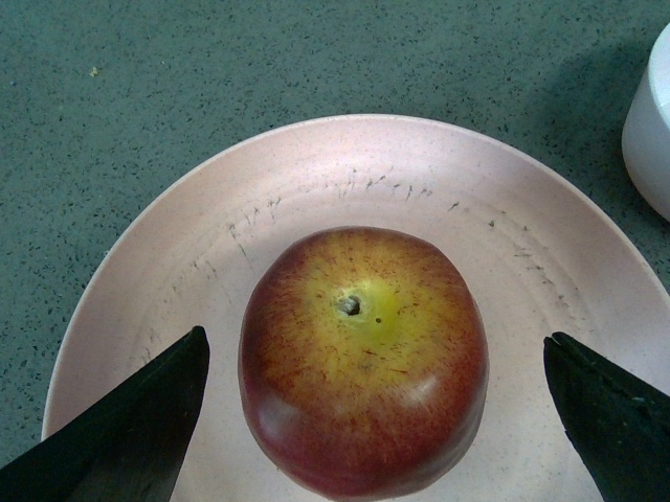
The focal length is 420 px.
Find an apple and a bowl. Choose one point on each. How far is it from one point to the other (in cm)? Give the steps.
Apple: pixel (363, 360), depth: about 9.7 cm
Bowl: pixel (645, 138), depth: about 16.9 cm
Gap in the image plane: about 14.0 cm
Depth gap = 16.9 - 9.7 = 7.2 cm
Distance = sqrt(gap in the image plane^2 + depth gap^2) = sqrt(14.0^2 + 7.2^2) = 15.7 cm
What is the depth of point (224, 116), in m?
0.24
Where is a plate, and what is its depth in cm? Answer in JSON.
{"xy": [548, 266], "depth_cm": 17.4}
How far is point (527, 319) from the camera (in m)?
0.17
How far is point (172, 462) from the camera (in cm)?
8.4
